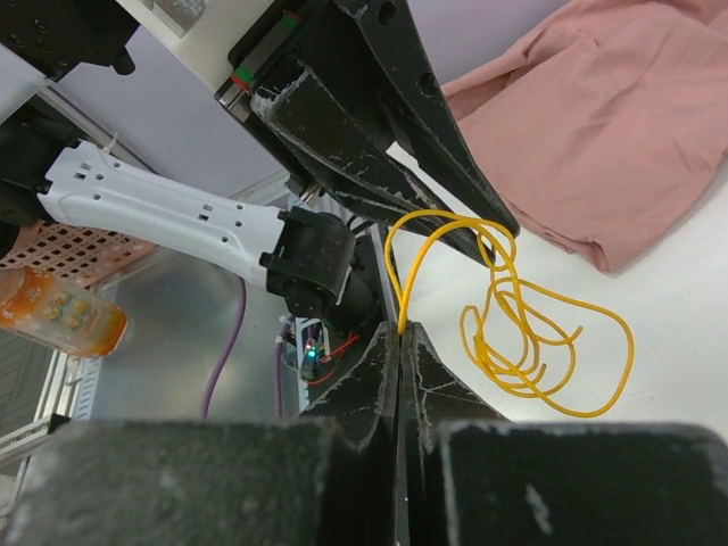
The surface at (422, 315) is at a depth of 517 mm.
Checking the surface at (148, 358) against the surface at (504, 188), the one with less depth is the surface at (504, 188).
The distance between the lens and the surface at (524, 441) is 33 mm.
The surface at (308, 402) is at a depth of 527 mm.
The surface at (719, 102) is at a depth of 439 mm.
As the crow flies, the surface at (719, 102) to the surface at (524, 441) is 552 mm.
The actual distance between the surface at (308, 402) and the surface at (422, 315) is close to 151 mm.
